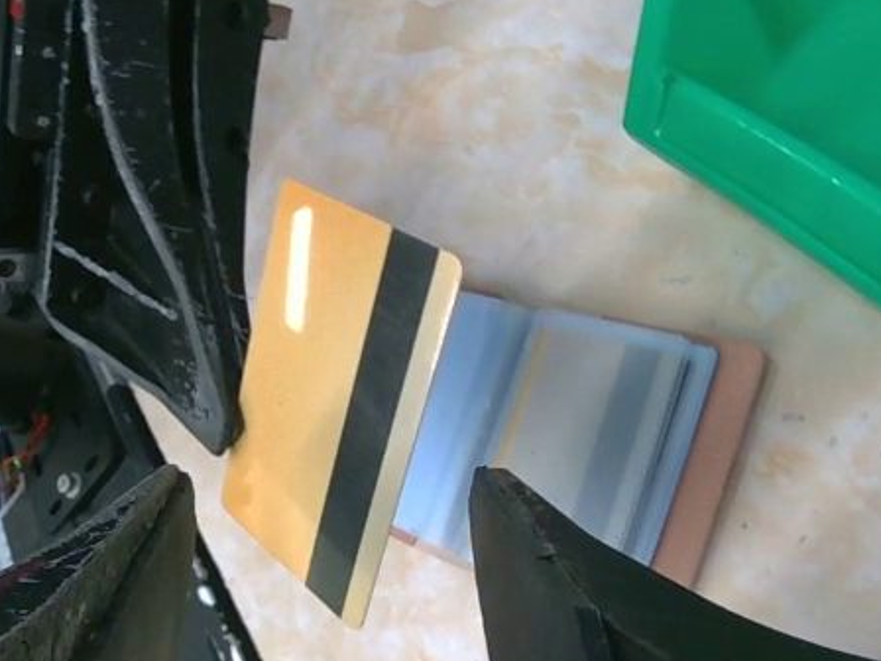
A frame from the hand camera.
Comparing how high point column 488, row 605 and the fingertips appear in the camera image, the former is lower.
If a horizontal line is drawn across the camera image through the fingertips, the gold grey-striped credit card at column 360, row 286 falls above it.
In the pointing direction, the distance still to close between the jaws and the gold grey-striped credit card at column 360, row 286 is 41 millimeters.
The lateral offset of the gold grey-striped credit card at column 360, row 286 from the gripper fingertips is 4 millimeters right.
